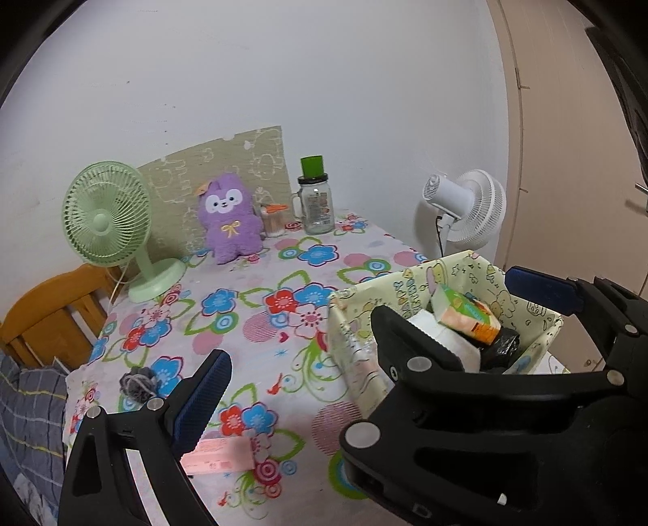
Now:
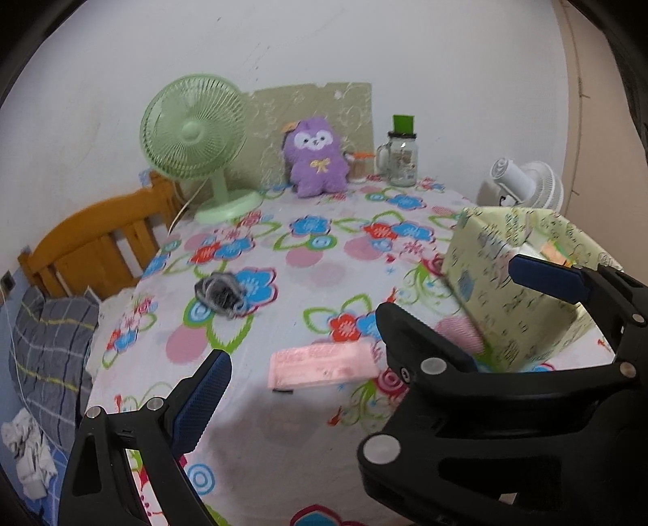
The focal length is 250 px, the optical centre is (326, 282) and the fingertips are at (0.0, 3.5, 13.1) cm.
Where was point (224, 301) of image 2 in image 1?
[140, 397]
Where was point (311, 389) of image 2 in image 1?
[204, 475]
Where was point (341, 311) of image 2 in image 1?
[230, 403]
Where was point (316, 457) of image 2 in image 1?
out of view
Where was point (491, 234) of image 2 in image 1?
[346, 335]
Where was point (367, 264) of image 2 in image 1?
[261, 346]
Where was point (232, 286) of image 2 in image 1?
[143, 385]
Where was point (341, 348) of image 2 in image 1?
[225, 442]
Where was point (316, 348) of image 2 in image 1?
[205, 442]
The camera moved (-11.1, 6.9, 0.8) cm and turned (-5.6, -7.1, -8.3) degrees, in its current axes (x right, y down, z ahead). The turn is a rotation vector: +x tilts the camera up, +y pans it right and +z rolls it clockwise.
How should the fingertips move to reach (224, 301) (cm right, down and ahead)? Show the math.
Same point in image 1: (140, 397)
Lens distortion: too large to triangulate
Estimated depth ≈ 25.8 cm
Right of the camera ≈ -11.2 cm
Down from the camera ≈ 2.1 cm
From the fingertips = (right, down, depth) − fingertips = (-11.2, 2.1, 25.8) − (0.0, 3.5, 13.1) = (-11.2, -1.4, 12.7) cm
If I closed now, would that point be between the fingertips? no
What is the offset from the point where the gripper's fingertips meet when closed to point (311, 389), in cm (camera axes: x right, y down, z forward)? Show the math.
Same point in image 1: (204, 475)
Lens distortion: too large to triangulate
Estimated depth ≈ 19.6 cm
Right of the camera ≈ -1.3 cm
Down from the camera ≈ 9.0 cm
From the fingertips = (right, down, depth) − fingertips = (-1.3, 9.0, 19.6) − (0.0, 3.5, 13.1) = (-1.3, 5.5, 6.5) cm
If I closed now, would that point be between the fingertips? no
